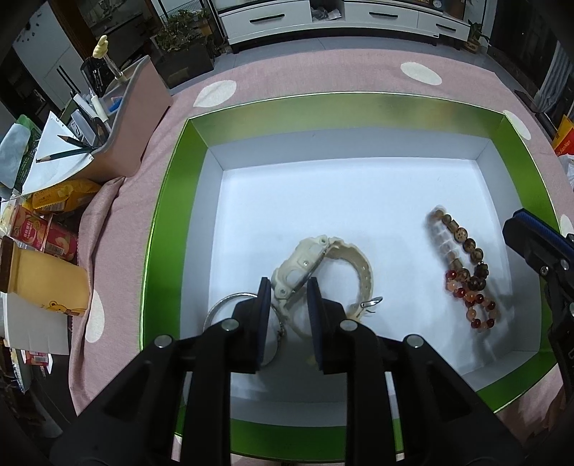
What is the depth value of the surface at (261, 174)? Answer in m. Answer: 0.193
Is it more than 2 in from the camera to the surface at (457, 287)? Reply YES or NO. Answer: YES
